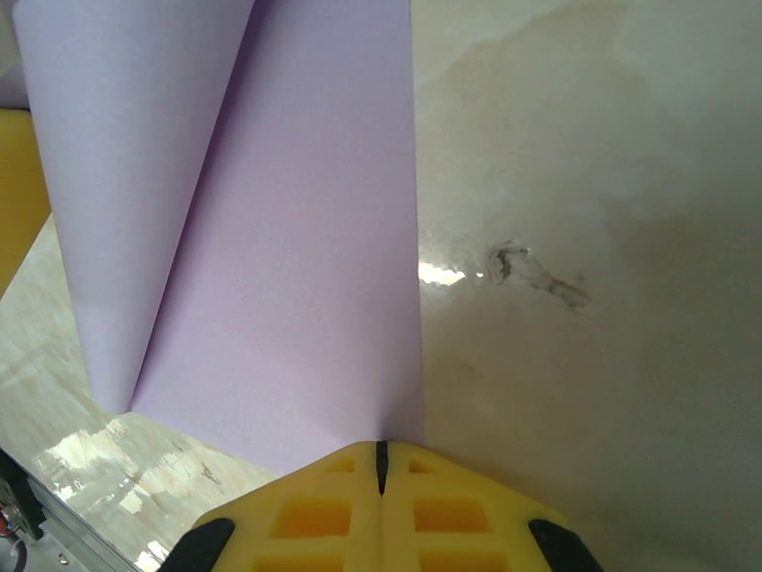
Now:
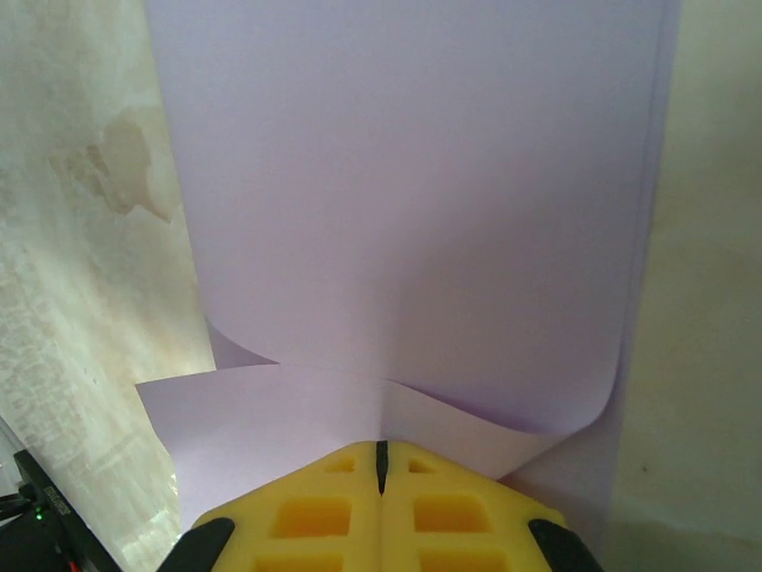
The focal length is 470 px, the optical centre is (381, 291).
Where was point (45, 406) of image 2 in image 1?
out of view
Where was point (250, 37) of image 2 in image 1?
out of view
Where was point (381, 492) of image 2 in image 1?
on the gripper
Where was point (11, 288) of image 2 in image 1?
out of view
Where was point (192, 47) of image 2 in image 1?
out of view
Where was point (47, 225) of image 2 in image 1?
out of view
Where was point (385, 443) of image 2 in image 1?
on the gripper
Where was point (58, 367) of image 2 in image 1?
out of view
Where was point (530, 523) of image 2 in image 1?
on the gripper
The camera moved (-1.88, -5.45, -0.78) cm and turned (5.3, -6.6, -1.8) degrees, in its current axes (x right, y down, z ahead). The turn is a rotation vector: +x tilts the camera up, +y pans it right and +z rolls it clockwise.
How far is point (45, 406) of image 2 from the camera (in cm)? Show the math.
Same point in image 1: out of view, so can't triangulate
Depth by eye ≈ 31.1 cm
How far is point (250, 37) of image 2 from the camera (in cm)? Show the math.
Same point in image 1: out of view, so can't triangulate
Depth by eye ≈ 8.3 cm
